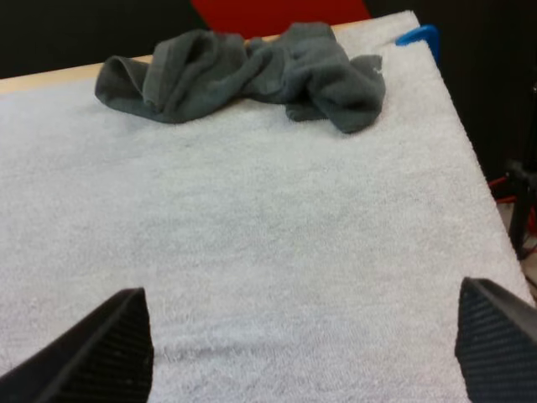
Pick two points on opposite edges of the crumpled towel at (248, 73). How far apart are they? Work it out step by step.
Actual span ≈ 34.0 cm
Opposite edges: (104, 65), (383, 81)
Span in pixels = √((383 − 104)² + (81 − 65)²) = 279 px
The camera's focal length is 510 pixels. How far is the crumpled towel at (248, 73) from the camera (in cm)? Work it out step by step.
Depth = focal length × actual span ÷ span in pixels = 510 × 34.0 ÷ 279 = 62.2 cm
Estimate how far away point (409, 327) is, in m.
0.38
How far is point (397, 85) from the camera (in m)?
0.60
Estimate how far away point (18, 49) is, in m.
1.08
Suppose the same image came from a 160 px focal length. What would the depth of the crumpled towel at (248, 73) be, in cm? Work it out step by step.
Depth = focal length × actual span ÷ span in pixels = 160 × 34.0 ÷ 279 = 19.5 cm
